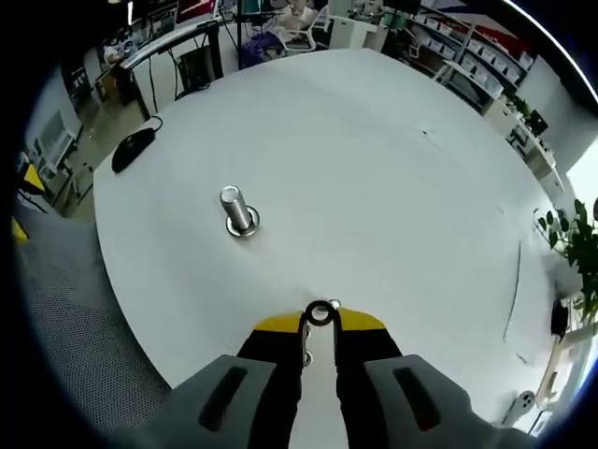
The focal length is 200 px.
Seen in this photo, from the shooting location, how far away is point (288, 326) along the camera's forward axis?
86 mm

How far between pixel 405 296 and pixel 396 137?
0.896ft

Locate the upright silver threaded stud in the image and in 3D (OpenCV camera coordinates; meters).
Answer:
(234, 210), at (-0.066, -0.012, 0.161)

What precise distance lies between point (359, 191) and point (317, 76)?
37.1 cm

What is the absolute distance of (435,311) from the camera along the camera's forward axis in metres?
0.187

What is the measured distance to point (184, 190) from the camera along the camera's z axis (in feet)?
0.732

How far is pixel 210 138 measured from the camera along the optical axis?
268 millimetres

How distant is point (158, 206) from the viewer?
209mm

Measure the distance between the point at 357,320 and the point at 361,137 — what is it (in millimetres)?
291

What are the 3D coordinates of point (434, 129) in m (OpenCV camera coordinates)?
(0.283, -0.220, 0.358)

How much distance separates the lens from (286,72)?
401 mm

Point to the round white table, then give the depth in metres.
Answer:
(392, 187), 0.258 metres

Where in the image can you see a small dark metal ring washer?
(320, 313)

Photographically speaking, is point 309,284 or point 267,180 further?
point 267,180

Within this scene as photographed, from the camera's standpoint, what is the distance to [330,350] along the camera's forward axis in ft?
0.538

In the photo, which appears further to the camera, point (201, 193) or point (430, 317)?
point (201, 193)

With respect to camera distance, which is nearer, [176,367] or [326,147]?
[176,367]

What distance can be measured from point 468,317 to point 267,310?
262 millimetres

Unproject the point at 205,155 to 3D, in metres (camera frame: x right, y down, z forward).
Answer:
(-0.160, -0.102, 0.252)

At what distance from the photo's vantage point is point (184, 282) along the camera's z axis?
175 mm
